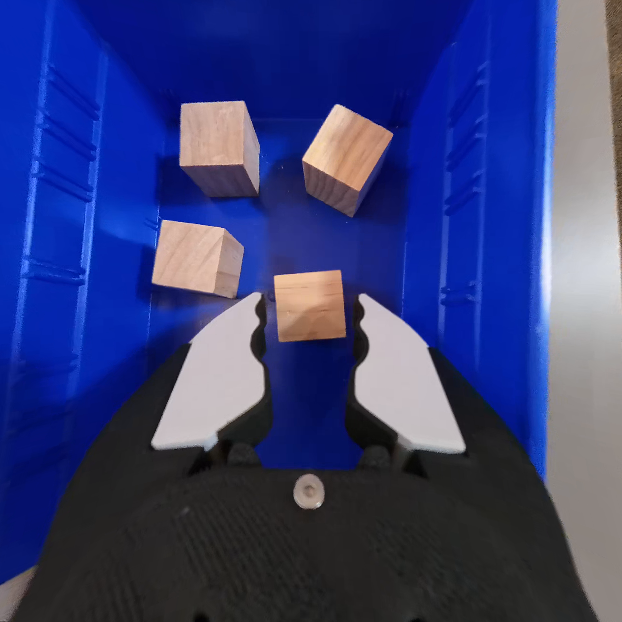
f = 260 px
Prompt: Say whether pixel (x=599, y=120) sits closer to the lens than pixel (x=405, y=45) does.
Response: No.

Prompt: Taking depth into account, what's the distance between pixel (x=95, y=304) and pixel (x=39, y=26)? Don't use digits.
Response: One hundred twenty-nine millimetres.

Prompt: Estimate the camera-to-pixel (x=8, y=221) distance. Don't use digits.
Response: One hundred thirteen millimetres.

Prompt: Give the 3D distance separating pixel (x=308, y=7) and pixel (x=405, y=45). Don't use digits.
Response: Fifty-four millimetres.

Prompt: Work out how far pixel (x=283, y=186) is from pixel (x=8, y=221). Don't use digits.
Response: One hundred forty-five millimetres.

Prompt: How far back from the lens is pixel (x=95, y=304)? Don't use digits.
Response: One hundred fifty-one millimetres.

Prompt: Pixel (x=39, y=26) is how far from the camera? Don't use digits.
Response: One hundred nineteen millimetres.

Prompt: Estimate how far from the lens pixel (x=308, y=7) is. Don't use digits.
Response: One hundred twenty-nine millimetres.

